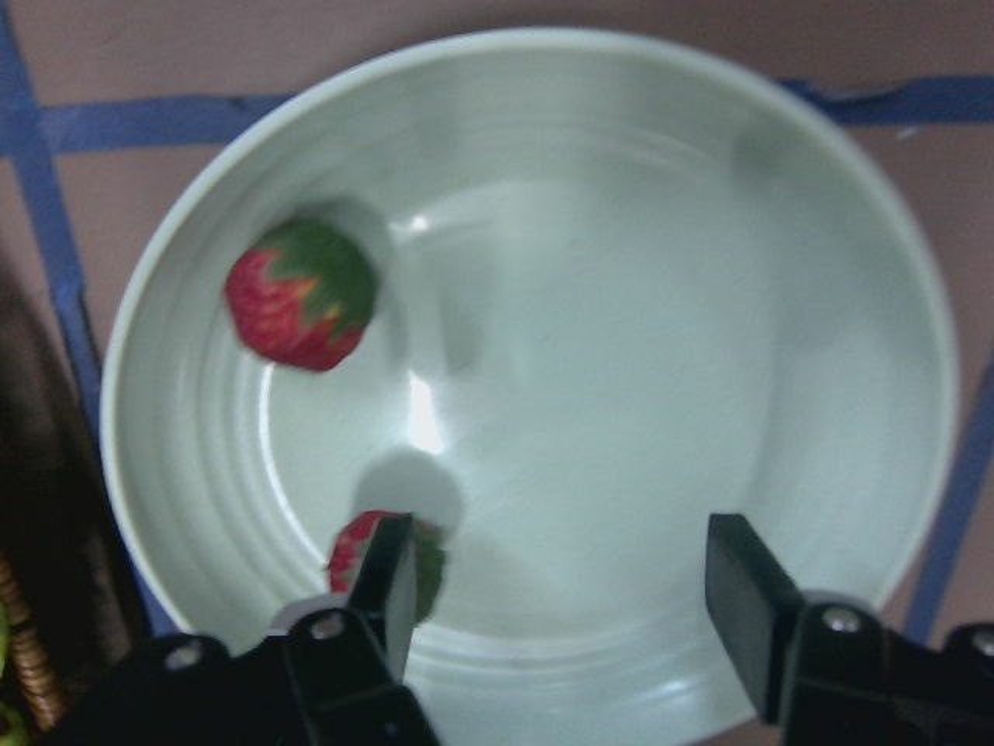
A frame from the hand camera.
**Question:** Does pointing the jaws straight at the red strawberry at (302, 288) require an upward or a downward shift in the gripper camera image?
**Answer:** up

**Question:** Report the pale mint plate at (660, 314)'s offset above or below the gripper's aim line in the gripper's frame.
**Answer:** 4.8 cm up

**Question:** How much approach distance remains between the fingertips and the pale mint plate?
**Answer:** 2.4 cm

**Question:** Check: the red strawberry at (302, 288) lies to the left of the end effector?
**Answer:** yep

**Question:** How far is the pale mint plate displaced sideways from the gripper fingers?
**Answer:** 2.4 cm to the right

